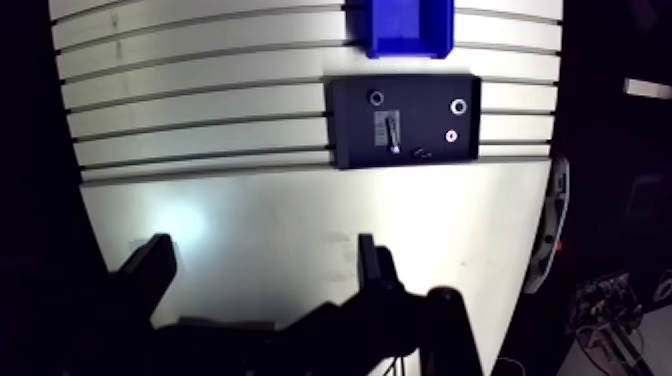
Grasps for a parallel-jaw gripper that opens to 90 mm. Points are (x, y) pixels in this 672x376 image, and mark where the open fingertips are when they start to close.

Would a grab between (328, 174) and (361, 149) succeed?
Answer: Yes

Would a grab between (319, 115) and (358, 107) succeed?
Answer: Yes

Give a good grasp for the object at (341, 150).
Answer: [[395, 64], [397, 91]]

